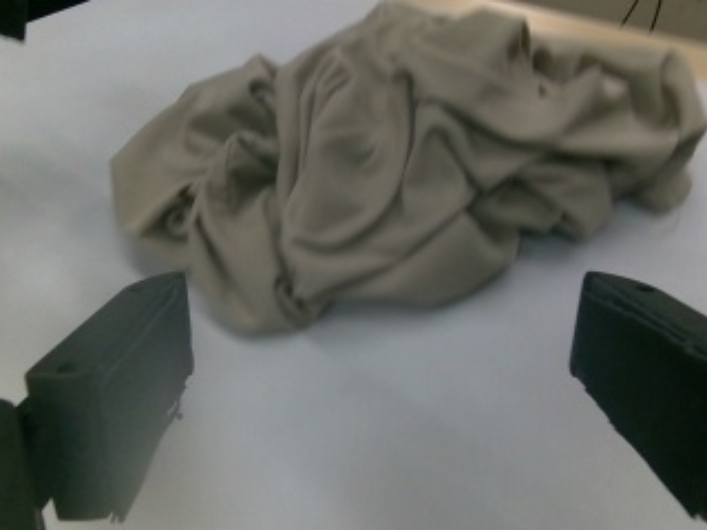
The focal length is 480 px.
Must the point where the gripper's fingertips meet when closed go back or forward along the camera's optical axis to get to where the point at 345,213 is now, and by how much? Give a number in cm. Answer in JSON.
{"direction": "forward", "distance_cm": 7.2}

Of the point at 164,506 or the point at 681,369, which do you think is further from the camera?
the point at 164,506

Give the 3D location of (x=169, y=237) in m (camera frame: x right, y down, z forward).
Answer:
(-0.083, -0.012, 0.212)

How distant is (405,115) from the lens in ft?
0.629

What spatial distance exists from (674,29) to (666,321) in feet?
5.044

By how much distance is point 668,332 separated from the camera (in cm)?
7.6

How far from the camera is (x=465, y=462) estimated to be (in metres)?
0.156

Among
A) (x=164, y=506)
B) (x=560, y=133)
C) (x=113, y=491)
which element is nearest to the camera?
(x=113, y=491)

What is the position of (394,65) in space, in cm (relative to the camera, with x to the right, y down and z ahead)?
(1.7, -8.1, 19.6)

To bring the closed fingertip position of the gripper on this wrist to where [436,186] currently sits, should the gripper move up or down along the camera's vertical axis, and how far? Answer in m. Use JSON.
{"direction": "up", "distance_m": 0.038}

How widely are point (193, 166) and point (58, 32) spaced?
30.1 centimetres

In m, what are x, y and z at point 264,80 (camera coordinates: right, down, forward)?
(-0.041, -0.084, 0.216)

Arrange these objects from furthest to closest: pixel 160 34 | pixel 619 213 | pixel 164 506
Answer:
pixel 160 34
pixel 619 213
pixel 164 506

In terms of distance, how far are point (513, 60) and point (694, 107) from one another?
7.7 centimetres

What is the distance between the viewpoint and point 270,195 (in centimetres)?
20.4

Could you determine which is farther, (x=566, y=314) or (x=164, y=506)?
(x=566, y=314)

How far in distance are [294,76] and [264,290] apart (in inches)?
3.70

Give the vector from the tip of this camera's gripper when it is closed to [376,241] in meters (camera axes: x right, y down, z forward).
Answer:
(0.004, -0.017, 0.072)

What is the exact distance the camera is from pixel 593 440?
0.158m

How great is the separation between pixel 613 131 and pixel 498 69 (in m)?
0.051

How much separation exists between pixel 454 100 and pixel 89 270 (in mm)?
178

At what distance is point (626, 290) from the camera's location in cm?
8.5

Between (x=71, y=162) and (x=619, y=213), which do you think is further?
(x=71, y=162)

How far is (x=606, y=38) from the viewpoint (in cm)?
37.8

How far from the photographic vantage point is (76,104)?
0.322m

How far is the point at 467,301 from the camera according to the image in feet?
0.642

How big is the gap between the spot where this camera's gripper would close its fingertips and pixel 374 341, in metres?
0.077
